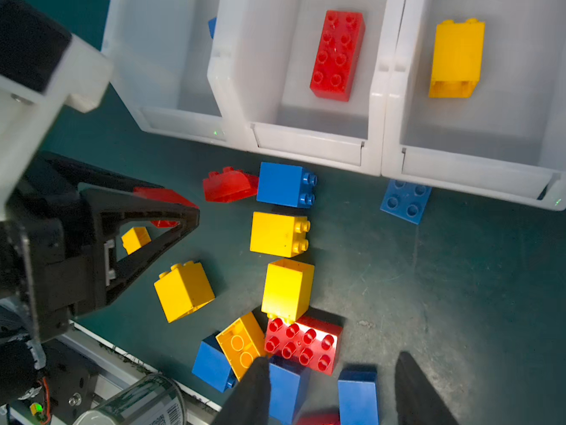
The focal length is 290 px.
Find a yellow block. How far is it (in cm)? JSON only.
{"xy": [240, 341], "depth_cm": 25.7}
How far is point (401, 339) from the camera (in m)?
0.24
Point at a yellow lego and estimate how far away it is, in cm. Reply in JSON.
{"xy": [459, 38], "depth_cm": 20.5}
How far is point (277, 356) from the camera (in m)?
0.25
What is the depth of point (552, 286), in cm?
21.3
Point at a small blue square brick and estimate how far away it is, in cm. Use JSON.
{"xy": [286, 182], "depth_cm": 24.2}
